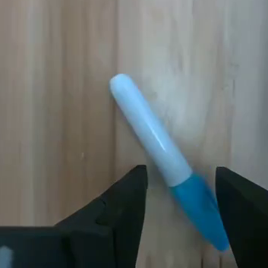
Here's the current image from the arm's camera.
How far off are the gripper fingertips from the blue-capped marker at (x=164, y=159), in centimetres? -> 1.3 cm.
